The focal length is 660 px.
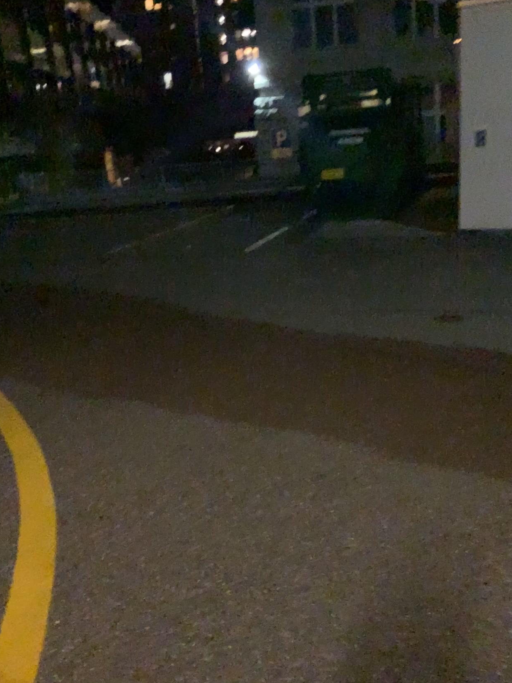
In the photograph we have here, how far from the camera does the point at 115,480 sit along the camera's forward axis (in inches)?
131

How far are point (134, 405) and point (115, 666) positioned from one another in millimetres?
2363

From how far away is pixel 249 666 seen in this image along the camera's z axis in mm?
2030

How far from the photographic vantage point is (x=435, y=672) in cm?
194

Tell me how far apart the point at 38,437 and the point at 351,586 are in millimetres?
2319

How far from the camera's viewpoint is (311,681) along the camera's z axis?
1950 millimetres

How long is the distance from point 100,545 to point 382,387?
7.39 feet

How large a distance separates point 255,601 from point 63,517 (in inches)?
43.5

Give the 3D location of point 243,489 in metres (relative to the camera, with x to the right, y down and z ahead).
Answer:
(-0.06, 0.70, 3.14)

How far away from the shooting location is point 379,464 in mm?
3289

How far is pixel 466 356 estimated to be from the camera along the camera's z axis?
4839 millimetres

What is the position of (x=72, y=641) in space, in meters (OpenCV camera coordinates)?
(-0.60, 0.99, 2.21)

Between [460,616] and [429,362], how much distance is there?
9.18ft

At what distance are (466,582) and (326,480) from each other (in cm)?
95

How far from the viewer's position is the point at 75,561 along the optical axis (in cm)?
266

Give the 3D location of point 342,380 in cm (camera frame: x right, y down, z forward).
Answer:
(59, 27, 454)

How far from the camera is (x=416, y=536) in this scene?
8.67ft

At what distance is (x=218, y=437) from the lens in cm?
375
